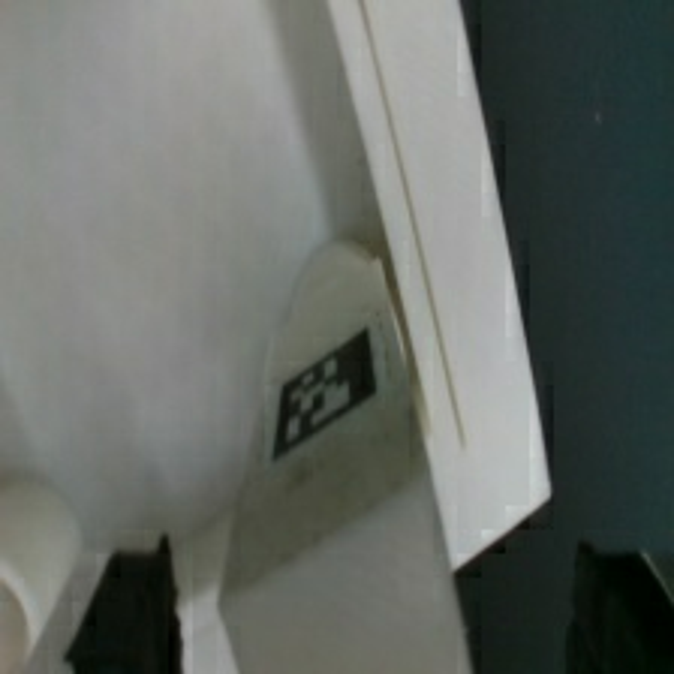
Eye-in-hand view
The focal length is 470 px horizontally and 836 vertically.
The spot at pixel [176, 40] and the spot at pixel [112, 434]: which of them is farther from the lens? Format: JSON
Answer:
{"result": "spot at pixel [112, 434]"}
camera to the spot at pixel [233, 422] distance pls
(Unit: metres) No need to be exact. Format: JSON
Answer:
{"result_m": 0.16}
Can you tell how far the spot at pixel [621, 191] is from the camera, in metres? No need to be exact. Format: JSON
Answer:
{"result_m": 0.15}
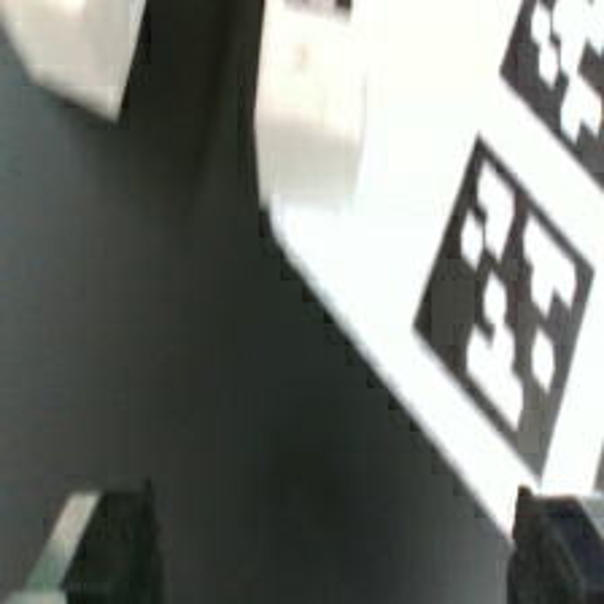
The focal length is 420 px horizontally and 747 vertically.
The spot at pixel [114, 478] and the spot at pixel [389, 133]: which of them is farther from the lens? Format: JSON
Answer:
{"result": "spot at pixel [389, 133]"}
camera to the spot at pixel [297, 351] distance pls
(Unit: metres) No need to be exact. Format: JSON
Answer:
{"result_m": 0.14}
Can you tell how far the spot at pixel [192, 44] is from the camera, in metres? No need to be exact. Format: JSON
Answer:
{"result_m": 0.15}
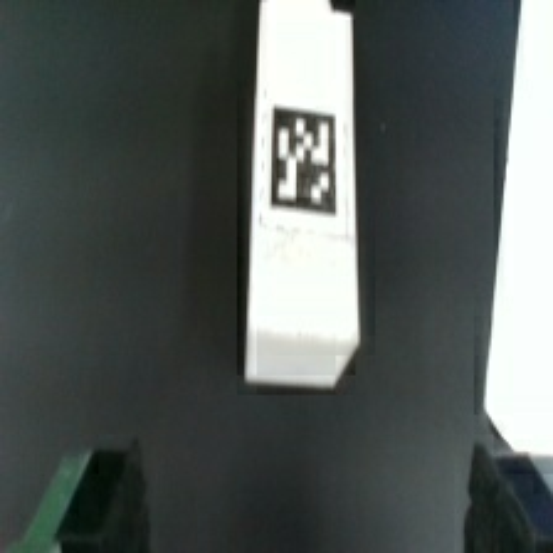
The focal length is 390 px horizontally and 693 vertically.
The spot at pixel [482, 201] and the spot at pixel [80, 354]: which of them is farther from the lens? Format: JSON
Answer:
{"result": "spot at pixel [482, 201]"}
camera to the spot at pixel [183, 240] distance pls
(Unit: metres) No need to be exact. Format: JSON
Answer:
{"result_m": 0.14}
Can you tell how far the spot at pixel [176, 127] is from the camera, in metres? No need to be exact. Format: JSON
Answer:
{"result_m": 0.15}
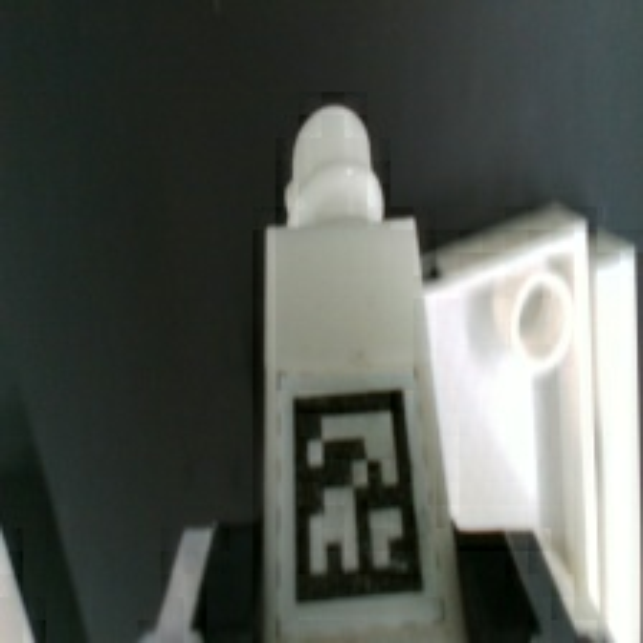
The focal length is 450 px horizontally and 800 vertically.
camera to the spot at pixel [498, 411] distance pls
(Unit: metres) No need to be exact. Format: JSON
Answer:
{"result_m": 0.27}
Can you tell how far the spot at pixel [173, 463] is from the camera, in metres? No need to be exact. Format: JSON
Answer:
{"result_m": 0.27}
